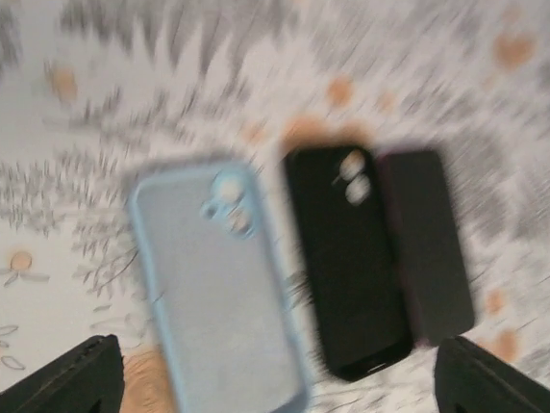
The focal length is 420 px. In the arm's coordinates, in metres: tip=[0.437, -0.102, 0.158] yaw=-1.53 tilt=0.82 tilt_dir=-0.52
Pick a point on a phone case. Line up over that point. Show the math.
Phone case: pixel (412, 174)
Where the gripper would land: (147, 330)
Gap right in the image ~ 0.187 m
Gap up in the image ~ 0.107 m
Image right, in the arm's axes = (cos(yaw), sin(yaw)) = (cos(-1.53), sin(-1.53)) = (0.041, -0.999)
Image up, in the arm's axes = (-sin(yaw), cos(yaw)) = (0.999, 0.041)
Move = gap right * image right + gap up * image up = 0.187 * (0.041, -0.999) + 0.107 * (0.999, 0.041) = (0.115, -0.182) m
Target = tip + move = (0.437, -0.102) + (0.115, -0.182) = (0.552, -0.284) m
Length of the move = sqrt(0.115**2 + (-0.182)**2) = 0.215 m
Lined up to begin with (within 0.02 m)? 0.215 >= 0.02, so no
